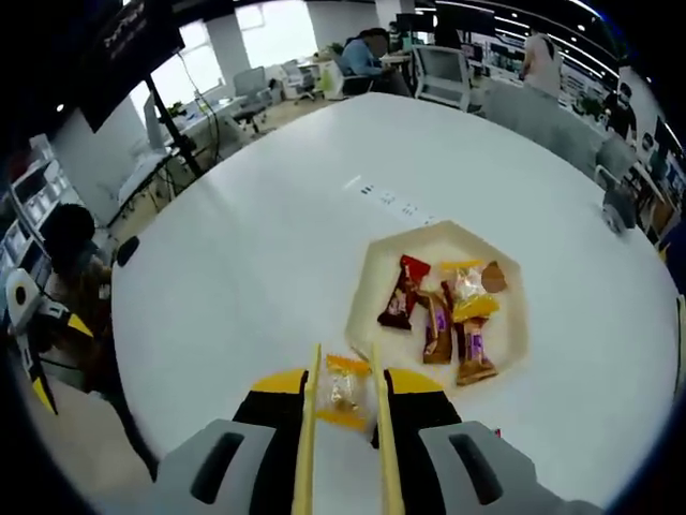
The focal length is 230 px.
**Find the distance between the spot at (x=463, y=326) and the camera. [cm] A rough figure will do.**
Approx. 20 cm

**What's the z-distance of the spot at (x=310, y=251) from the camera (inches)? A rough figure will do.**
Approx. 12 in

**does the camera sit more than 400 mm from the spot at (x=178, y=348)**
No

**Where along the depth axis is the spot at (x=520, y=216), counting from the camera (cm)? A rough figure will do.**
Approx. 30 cm

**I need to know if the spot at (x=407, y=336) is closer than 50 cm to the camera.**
Yes

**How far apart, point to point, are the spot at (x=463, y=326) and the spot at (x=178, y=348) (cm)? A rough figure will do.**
Approx. 37 cm

